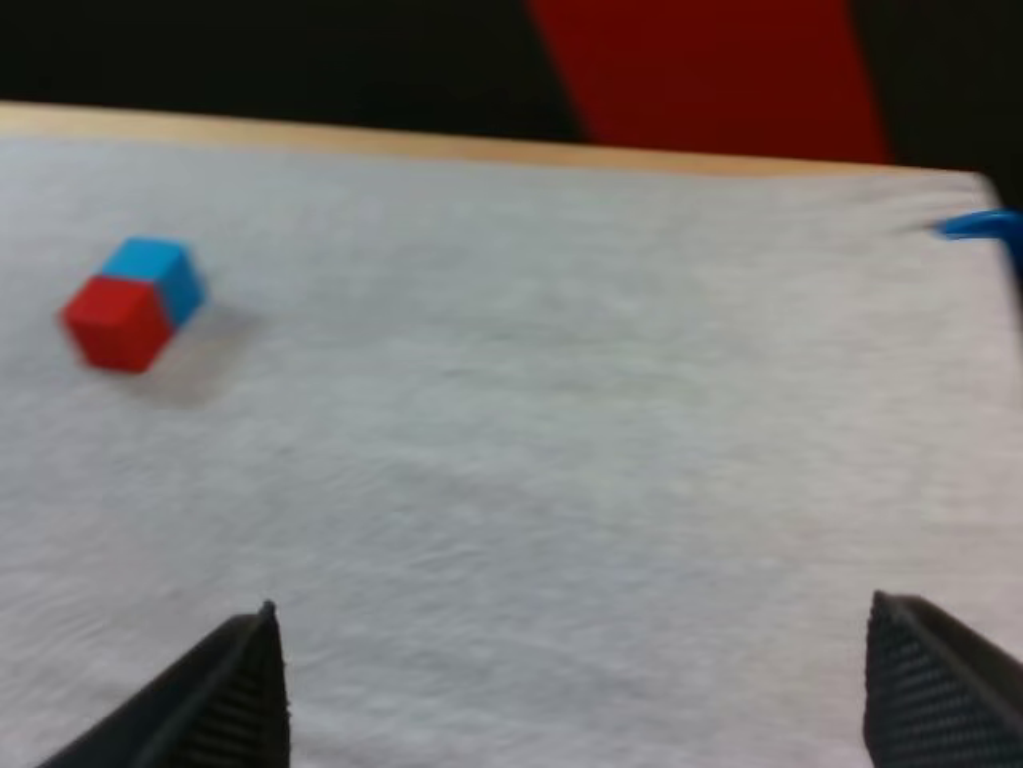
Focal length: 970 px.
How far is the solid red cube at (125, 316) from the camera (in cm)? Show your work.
Physical span: about 5.8 cm
Opposite edges: (84, 358), (154, 288)
Span in the image = sqrt((154 - 84)^2 + (358 - 288)^2) = 99 px
Depth = focal length * physical span / span in the image = 970 * 5.8 / 99 = 56.8 cm
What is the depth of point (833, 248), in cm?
62.8
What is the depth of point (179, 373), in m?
0.573
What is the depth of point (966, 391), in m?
0.530
